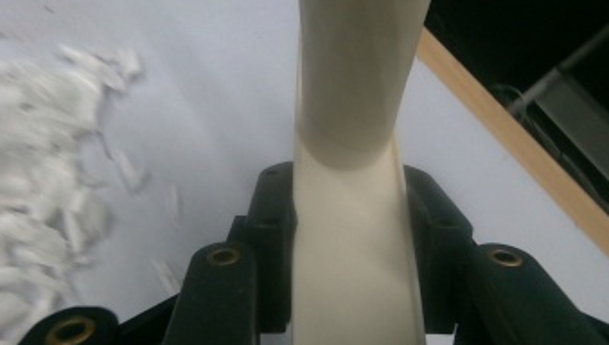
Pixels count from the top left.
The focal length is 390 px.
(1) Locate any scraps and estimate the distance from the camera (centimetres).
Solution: (2, 205), 16 cm
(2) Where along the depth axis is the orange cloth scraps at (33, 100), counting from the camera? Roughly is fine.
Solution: I can't find the orange cloth scraps in this picture.
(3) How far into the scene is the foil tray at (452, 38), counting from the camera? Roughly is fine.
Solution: This photo doesn't show any foil tray.
